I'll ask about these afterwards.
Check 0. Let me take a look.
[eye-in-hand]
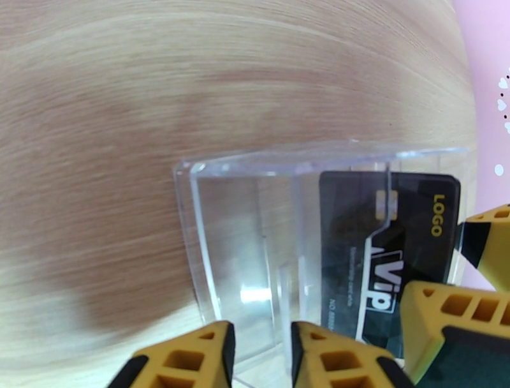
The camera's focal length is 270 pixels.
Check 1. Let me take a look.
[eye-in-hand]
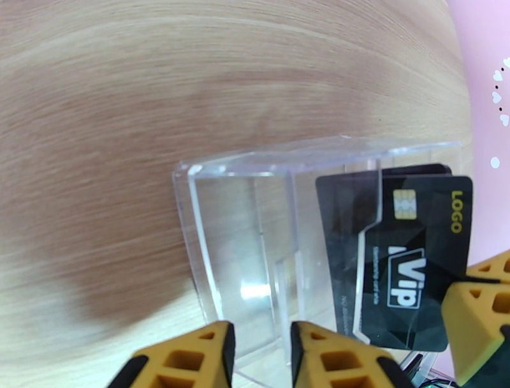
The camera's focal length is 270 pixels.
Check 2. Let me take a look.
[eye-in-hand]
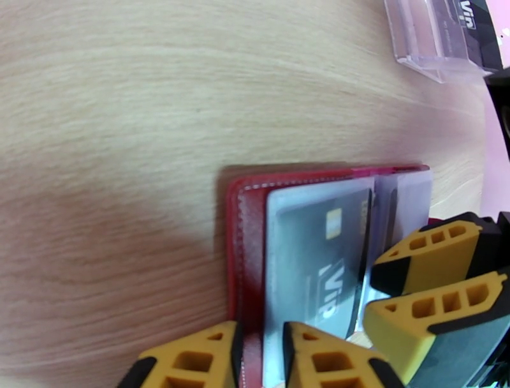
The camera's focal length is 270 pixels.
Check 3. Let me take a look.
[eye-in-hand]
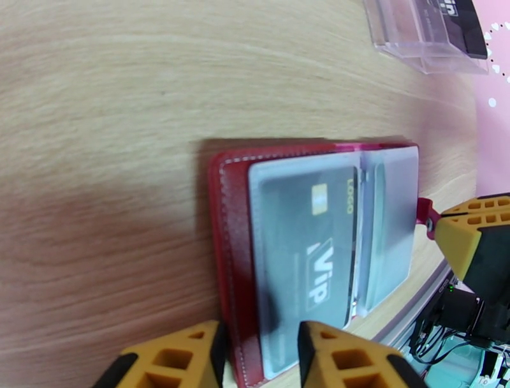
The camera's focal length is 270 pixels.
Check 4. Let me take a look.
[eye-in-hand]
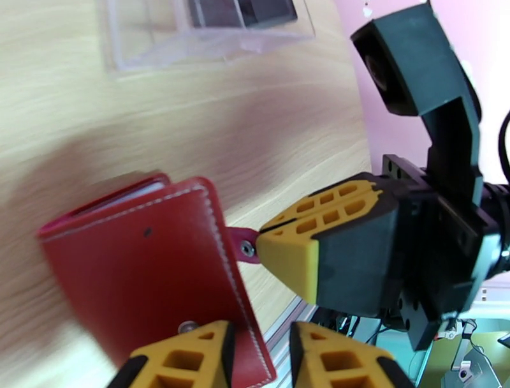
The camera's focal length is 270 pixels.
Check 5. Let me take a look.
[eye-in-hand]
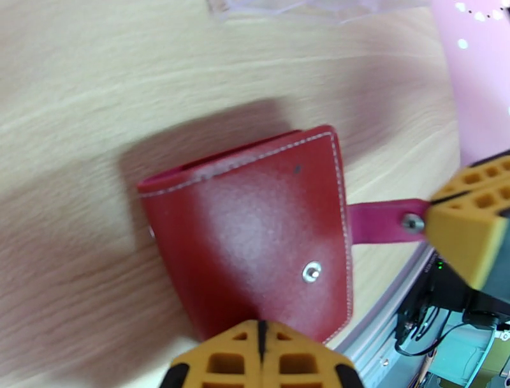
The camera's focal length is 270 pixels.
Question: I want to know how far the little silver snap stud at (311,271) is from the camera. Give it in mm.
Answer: 102

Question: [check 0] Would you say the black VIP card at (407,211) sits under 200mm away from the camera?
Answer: Yep.

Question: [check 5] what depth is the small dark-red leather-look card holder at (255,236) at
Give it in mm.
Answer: 86

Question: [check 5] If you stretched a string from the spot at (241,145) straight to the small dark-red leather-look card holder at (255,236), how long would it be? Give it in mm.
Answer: 39

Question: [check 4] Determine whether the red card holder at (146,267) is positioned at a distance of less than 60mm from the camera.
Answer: Nope.

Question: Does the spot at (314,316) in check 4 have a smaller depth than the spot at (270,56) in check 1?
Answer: Nope.

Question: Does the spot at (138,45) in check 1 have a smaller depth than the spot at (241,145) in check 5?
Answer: Yep.

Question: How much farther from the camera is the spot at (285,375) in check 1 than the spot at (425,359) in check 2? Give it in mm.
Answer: 81

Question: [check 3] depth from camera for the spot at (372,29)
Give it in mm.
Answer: 125

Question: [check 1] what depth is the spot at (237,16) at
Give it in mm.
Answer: 97

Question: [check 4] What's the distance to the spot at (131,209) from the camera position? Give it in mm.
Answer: 78

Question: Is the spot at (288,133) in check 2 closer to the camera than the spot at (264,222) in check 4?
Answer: Yep.

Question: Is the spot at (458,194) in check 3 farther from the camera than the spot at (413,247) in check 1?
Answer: Yep.

